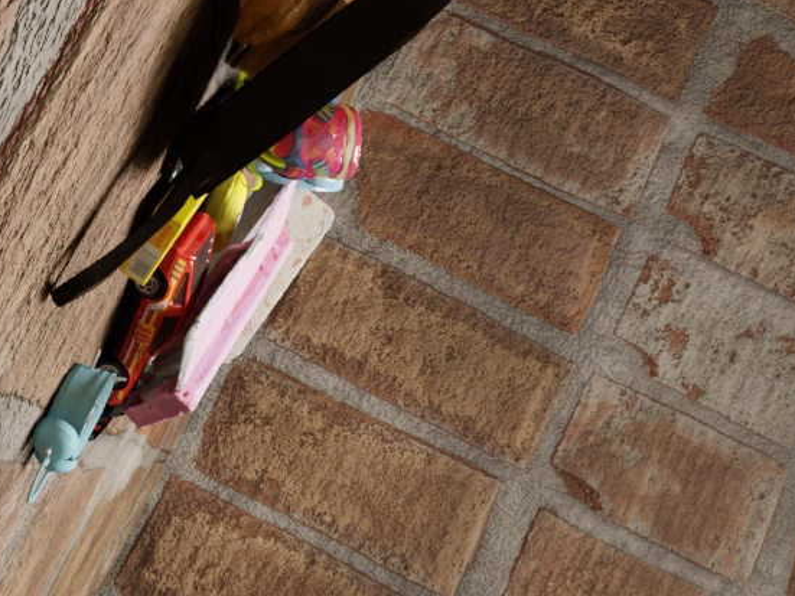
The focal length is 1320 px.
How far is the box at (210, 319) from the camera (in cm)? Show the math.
Opposite edges: (296, 181), (147, 426)
Real size ≈ 26.9 cm
Apparent size = √((296 − 147)² + (426 − 181)²) = 287 px
Depth = focal length × real size / apparent size = 1320 × 26.9 / 287 = 123.7 cm
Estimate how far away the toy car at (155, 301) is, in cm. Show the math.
Opposite edges: (215, 236), (108, 396)
Real size ≈ 17.0 cm
Apparent size = √((215 − 108)² + (396 − 236)²) = 192 px
Depth = focal length × real size / apparent size = 1320 × 17.0 / 192 = 116.9 cm
